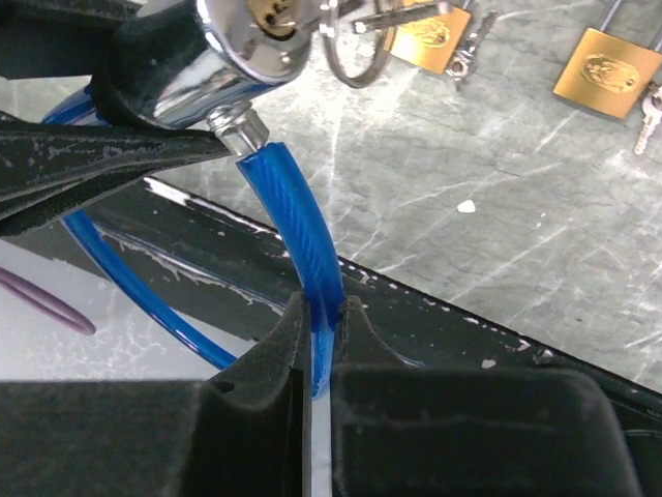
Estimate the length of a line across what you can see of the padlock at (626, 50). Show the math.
Actual span ≈ 3.7 cm
Edges: (586, 29), (658, 68)
Span in pixels = √((658 - 586)² + (68 - 29)²) = 82 px
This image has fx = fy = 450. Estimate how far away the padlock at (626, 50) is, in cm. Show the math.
Depth = focal length × actual span / span in pixels = 450 × 3.7 / 82 = 20.3 cm
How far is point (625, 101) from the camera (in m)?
0.211
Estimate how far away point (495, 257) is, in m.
0.285
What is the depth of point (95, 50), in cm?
11.0
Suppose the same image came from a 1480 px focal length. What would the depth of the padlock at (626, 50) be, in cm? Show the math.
Depth = focal length × actual span / span in pixels = 1480 × 3.7 / 82 = 66.8 cm
